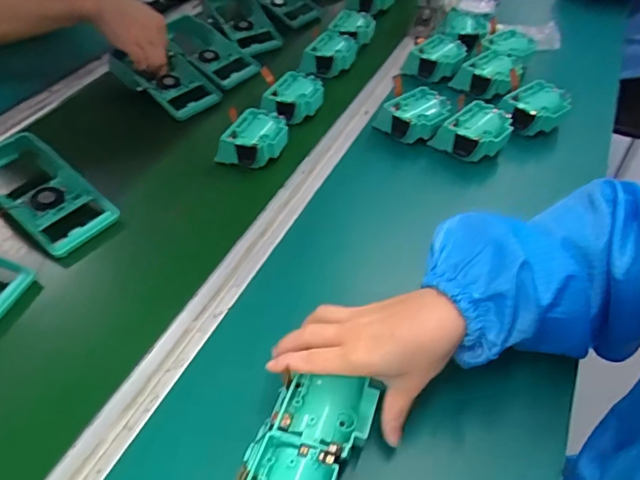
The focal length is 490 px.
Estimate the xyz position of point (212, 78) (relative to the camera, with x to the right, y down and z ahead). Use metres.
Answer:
(-0.165, -0.248, 0.747)

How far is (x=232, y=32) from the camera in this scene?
2.721ft

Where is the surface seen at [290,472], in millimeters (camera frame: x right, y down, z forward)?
(-19, 153, 321)

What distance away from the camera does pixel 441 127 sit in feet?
1.922

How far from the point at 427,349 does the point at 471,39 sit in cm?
57.9

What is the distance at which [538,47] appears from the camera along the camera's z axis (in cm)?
74.8

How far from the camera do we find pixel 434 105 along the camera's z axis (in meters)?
0.621

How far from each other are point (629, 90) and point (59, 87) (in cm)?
85.3

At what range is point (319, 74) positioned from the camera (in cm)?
73.9

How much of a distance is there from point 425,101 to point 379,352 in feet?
1.320

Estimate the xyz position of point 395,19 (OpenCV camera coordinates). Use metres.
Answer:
(0.135, -0.391, 0.862)

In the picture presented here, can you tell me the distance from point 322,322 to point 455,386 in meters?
0.135

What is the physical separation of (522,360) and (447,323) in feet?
0.389

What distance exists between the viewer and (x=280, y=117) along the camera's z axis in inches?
24.33

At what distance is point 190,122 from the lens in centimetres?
69.4

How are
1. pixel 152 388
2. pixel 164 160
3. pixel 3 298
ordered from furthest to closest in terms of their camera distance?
pixel 164 160 > pixel 3 298 > pixel 152 388

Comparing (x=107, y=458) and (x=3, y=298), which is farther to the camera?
(x=3, y=298)

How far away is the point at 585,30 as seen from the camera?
938mm

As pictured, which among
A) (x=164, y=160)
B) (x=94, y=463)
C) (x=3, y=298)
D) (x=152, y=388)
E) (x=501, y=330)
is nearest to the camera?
(x=501, y=330)

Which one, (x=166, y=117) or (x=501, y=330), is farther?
(x=166, y=117)

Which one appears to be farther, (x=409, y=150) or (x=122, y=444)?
(x=409, y=150)

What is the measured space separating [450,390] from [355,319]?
12.3 cm

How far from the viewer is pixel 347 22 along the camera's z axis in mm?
799
